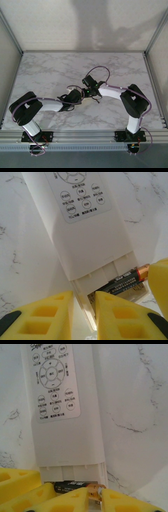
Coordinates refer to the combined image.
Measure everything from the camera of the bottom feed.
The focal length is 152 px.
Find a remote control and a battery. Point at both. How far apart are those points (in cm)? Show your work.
Remote control: pixel (63, 440), depth ≈ 10.5 cm
Battery: pixel (74, 485), depth ≈ 10.6 cm
Gap in the image plane ≈ 3.3 cm
Depth gap = 10.6 - 10.5 = 0.1 cm
Distance = √(gap in the image plane² + depth gap²) = √(3.3² + 0.1²) = 3.3 cm
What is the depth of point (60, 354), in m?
0.10
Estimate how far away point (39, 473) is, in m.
0.12
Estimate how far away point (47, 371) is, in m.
0.10
